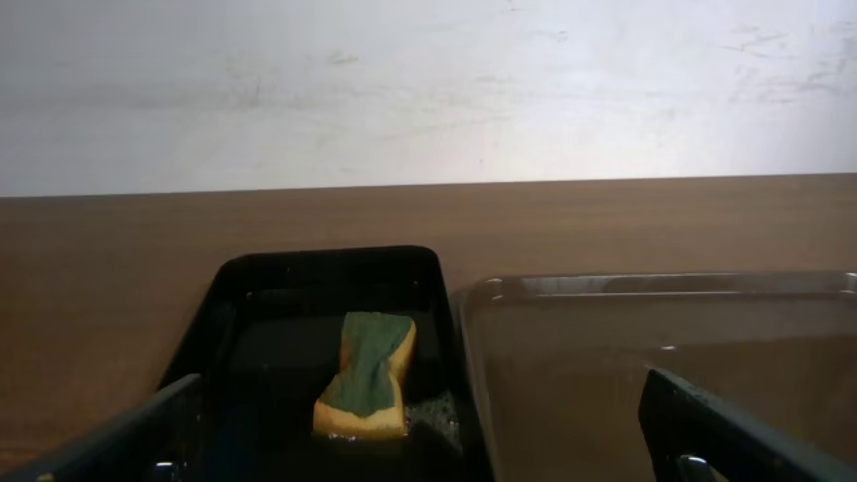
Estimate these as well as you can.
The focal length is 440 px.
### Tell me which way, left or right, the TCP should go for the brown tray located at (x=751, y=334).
Right

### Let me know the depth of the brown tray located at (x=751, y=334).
~36.2 cm

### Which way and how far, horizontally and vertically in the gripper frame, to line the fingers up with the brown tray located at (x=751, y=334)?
Right: 27.1 cm, down: 15.6 cm

